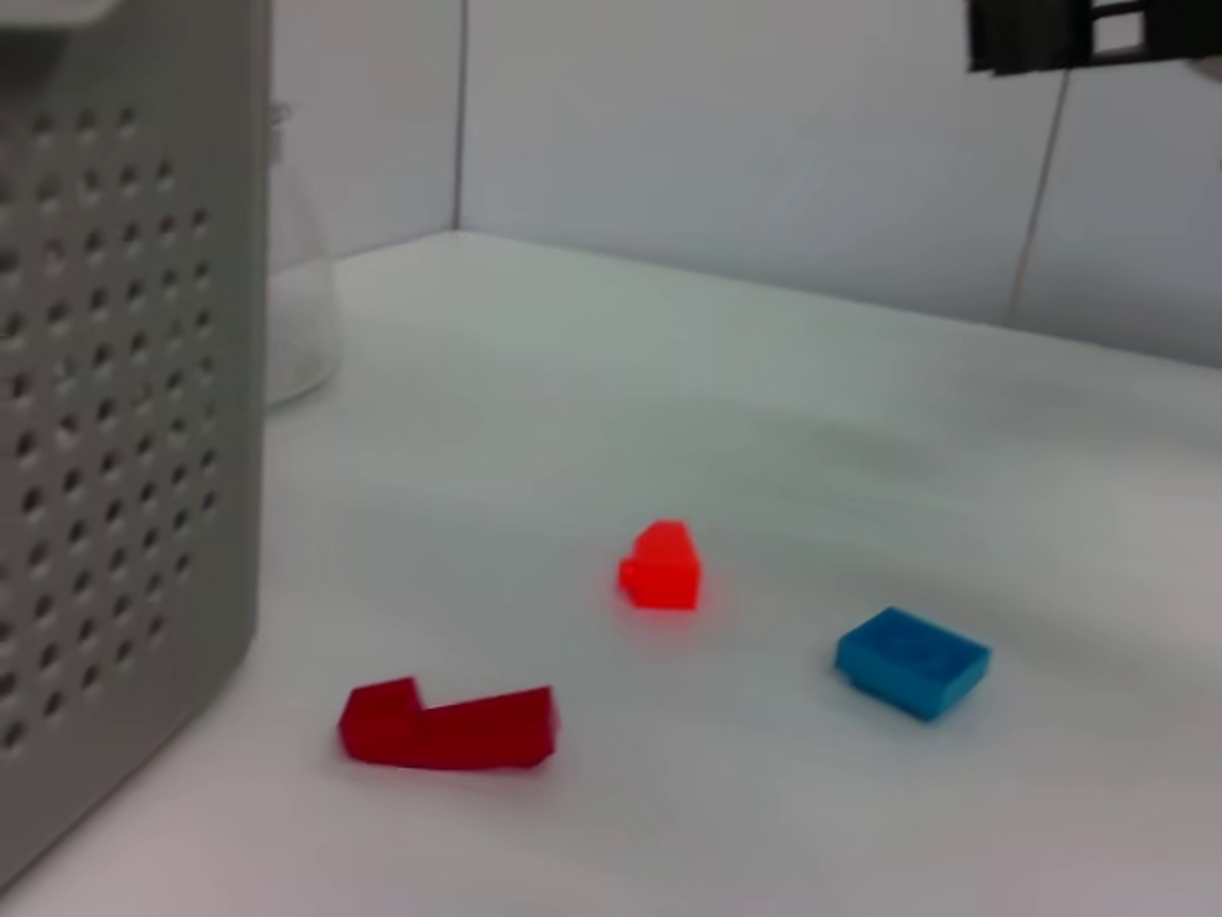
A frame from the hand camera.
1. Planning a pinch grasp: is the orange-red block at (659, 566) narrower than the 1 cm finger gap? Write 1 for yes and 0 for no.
0
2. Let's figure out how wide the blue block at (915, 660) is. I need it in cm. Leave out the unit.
3.4
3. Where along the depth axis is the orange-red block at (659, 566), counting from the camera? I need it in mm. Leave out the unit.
349
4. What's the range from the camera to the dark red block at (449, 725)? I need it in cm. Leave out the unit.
27.0
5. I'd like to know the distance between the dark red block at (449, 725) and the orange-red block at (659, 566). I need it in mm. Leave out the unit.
99
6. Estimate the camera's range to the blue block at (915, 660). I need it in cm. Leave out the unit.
31.5
